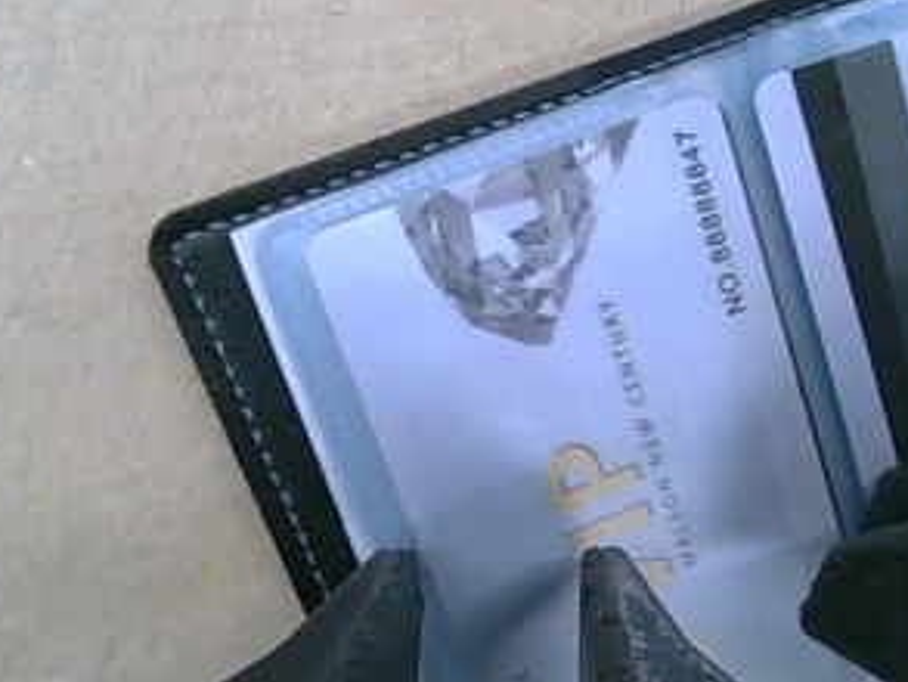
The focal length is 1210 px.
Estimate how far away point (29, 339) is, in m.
0.147
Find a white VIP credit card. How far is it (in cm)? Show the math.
Position in the image: (559, 330)
Edges: (414, 535), (810, 421)
Size in the image = √((810 − 414)² + (535 − 421)²) = 412 px
True size ≈ 5.4 cm
Depth = focal length × true size ÷ size in the image = 1210 × 5.4 ÷ 412 = 15.9 cm
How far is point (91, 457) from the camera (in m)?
0.152
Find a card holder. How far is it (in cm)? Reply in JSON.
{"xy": [853, 168], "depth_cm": 15.2}
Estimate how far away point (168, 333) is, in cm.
15.1
